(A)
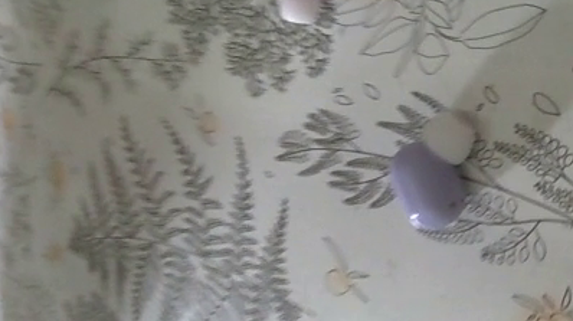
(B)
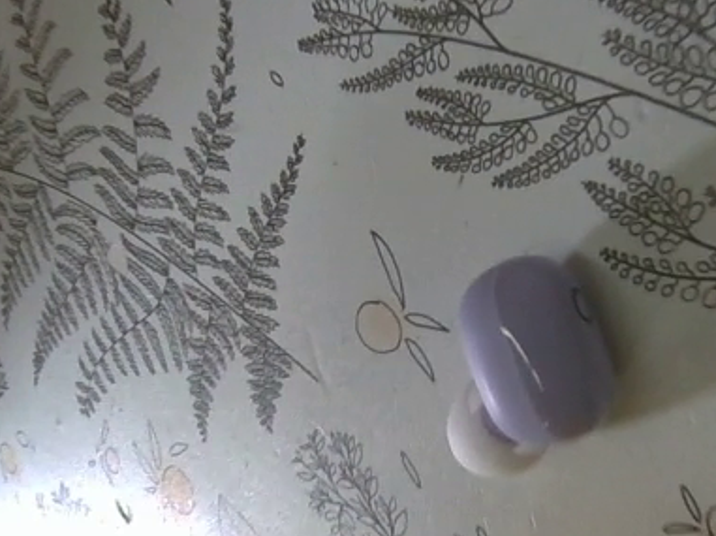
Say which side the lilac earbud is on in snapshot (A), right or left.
Right
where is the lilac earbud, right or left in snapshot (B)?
Right
